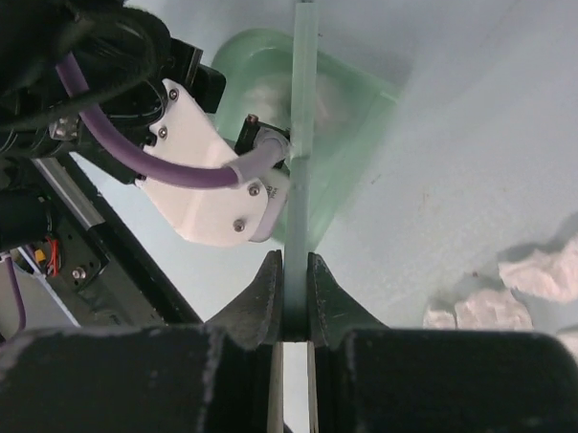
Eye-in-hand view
- What's the depth to the spot at pixel <288, 388> (cm)?
= 37.7
- Depth of the dustpan near <348, 111> from the viewer (cm)?
= 28.7
- Tell me if the spot at pixel <536, 253> is nearer to the camera than 50cm.
= Yes.
- Camera-to-spot at pixel <304, 147> range (cm)?
= 15.6
- The thin pale green brush handle near <298, 195> — depth (cm)?
= 14.9
- How far back from the lens is the spot at pixel <302, 47> (cm)?
= 15.7
- how much farther is the spot at pixel <204, 59> compared to the spot at pixel <66, 396>
(in cm)
= 29.0
- How far away from the viewer does the spot at pixel <514, 89> sit (cm)?
= 24.3
